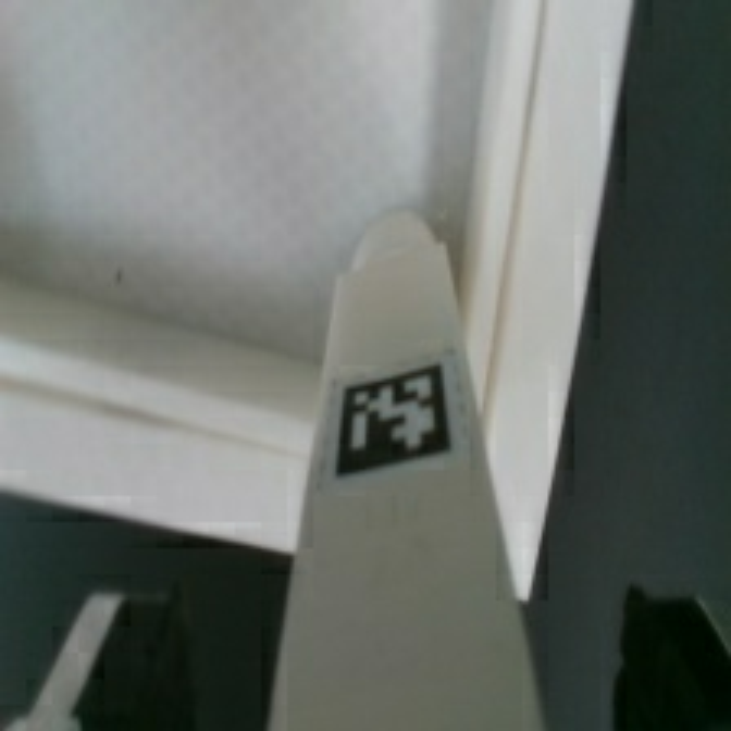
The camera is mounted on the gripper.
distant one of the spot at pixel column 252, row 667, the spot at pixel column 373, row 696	the spot at pixel column 252, row 667
